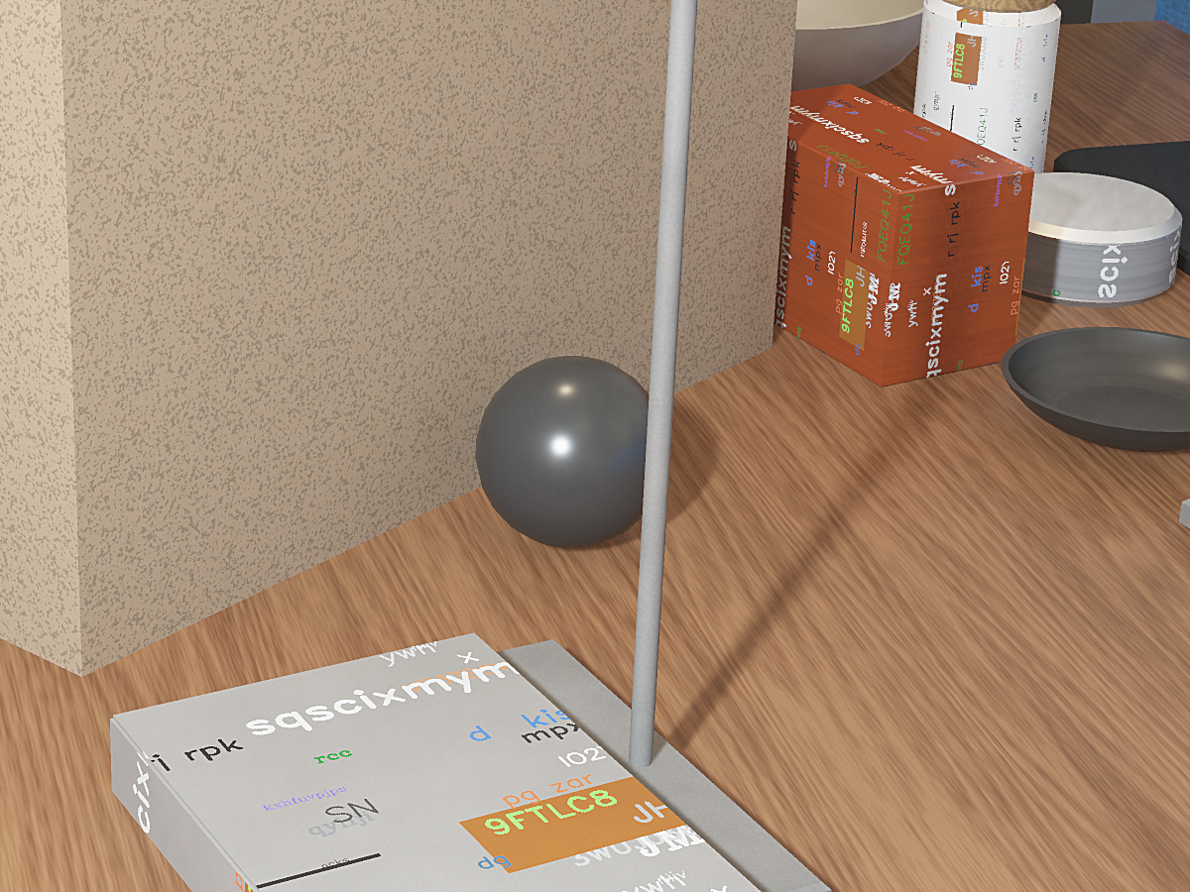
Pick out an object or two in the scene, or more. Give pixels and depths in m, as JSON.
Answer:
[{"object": "bowl", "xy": [1107, 385], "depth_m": 1.157}, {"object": "box", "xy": [897, 239], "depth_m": 1.130}]

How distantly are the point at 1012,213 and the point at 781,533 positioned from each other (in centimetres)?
20.4

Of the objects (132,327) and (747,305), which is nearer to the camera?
(132,327)

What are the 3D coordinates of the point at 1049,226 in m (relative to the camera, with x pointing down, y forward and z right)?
(-0.094, 1.237, 0.194)

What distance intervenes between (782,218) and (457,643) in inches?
14.19

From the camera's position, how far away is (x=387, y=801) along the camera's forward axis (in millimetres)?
804

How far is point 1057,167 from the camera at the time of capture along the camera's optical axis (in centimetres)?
139.4

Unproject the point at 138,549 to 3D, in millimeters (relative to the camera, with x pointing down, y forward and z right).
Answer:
(33, 916, -144)

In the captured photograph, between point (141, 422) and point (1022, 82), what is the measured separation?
54.0 cm

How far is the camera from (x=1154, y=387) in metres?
1.156

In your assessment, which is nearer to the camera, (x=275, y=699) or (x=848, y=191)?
(x=275, y=699)

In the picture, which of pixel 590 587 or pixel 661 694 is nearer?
pixel 661 694

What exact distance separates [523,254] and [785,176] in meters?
0.188

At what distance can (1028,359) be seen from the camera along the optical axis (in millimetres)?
1149

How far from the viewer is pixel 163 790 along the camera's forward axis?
811 millimetres

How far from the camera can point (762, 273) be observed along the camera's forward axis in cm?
116.7

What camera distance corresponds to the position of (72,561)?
35.33 inches

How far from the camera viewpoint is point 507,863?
778 mm
